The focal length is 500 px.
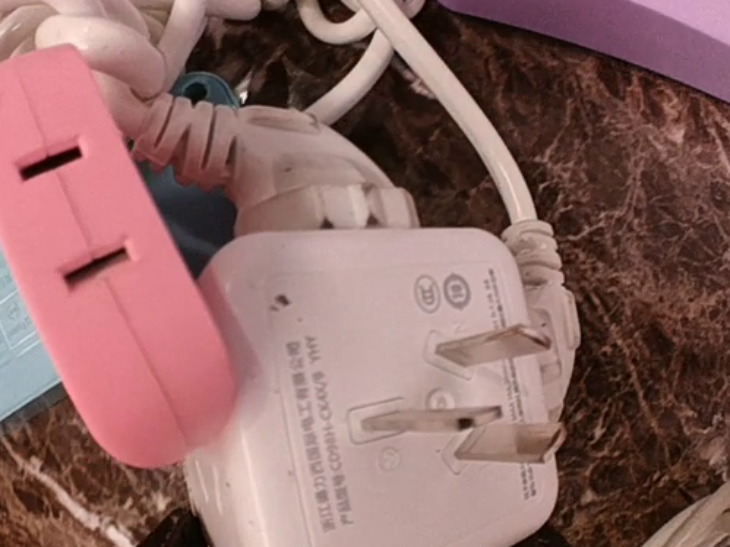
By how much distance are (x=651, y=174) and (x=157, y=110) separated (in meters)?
0.14

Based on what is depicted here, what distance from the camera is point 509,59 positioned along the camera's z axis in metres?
0.14

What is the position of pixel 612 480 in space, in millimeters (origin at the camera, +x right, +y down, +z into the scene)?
(77, 64, 134)

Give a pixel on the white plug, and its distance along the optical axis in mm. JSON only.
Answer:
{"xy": [369, 414], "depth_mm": 64}

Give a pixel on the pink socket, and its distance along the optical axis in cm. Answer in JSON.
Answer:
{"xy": [91, 253], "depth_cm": 4.8}

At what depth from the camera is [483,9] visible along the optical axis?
0.433 feet

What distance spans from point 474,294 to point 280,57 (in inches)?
4.04

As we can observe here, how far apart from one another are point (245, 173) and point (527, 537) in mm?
81

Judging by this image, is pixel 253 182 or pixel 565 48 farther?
pixel 565 48

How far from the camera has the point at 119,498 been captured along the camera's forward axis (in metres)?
0.13

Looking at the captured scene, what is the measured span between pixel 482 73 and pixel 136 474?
0.16m

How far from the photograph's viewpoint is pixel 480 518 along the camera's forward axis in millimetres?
67

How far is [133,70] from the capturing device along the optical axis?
0.228 feet

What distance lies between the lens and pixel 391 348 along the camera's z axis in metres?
0.07

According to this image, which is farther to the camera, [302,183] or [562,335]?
[562,335]

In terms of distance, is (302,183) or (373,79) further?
(373,79)

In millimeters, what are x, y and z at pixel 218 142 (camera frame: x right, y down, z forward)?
(-25, -23, 82)

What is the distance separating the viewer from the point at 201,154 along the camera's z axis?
0.265 ft

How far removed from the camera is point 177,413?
5.0 cm
